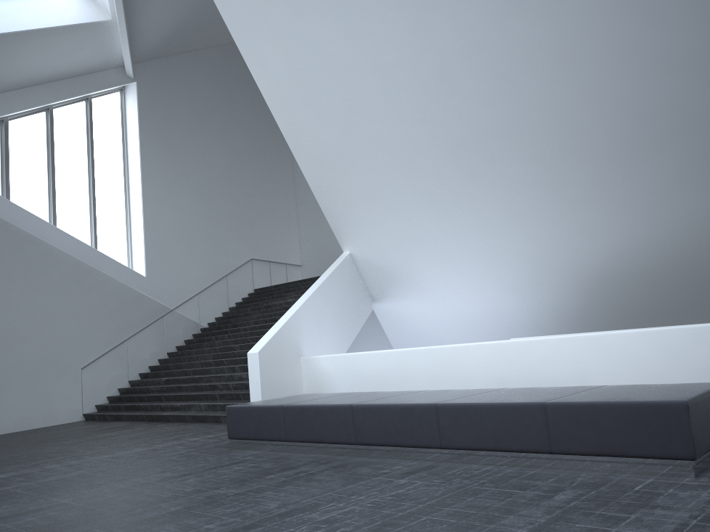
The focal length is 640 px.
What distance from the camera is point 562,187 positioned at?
11.1 m

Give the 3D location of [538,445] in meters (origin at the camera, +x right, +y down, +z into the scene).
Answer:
(1.59, 1.56, 5.59)

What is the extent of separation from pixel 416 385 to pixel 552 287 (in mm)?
4252

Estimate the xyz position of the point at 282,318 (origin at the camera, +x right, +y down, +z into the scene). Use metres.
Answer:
(-1.45, 1.07, 12.98)

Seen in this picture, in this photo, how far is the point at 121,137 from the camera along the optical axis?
1911 centimetres

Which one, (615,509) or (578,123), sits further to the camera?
(578,123)

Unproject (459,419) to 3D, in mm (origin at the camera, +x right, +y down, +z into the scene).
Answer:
(995, 1462, 6141)

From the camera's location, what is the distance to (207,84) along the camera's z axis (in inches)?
875

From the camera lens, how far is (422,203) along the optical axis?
13667mm

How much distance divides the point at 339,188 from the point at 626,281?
21.3ft

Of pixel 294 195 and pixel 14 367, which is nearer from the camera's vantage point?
pixel 14 367

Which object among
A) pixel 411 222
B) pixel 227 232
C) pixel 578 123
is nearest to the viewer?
pixel 578 123

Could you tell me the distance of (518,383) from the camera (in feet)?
32.4

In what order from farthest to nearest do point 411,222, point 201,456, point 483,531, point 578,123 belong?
point 411,222 > point 578,123 > point 201,456 > point 483,531

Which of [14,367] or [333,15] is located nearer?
[333,15]

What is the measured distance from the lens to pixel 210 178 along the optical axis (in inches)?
855

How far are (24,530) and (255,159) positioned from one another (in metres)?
20.2

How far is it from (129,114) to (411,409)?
51.8 feet

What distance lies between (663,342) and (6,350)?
1324 cm

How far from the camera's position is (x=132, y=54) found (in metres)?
18.5

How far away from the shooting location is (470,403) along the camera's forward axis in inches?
239

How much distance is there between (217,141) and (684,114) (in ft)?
54.3

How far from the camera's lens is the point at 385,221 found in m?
15.0
